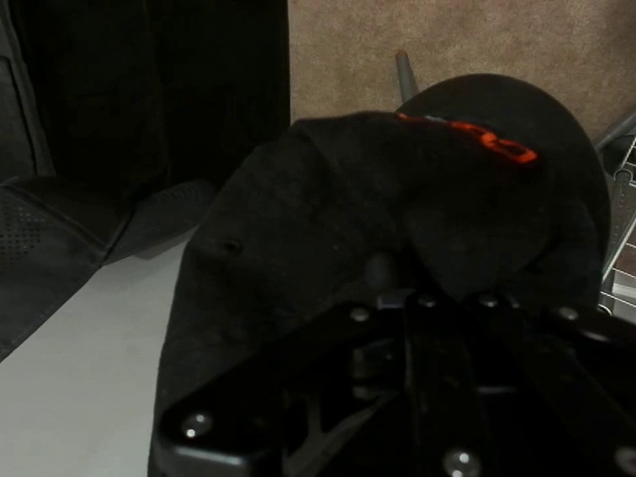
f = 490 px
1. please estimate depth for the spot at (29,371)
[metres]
0.901 metres
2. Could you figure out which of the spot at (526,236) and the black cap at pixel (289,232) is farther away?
the black cap at pixel (289,232)
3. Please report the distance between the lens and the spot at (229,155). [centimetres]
132.4 centimetres
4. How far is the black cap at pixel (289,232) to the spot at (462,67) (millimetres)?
1147 millimetres
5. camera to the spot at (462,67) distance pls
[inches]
46.6 inches
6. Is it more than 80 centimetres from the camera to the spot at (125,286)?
yes
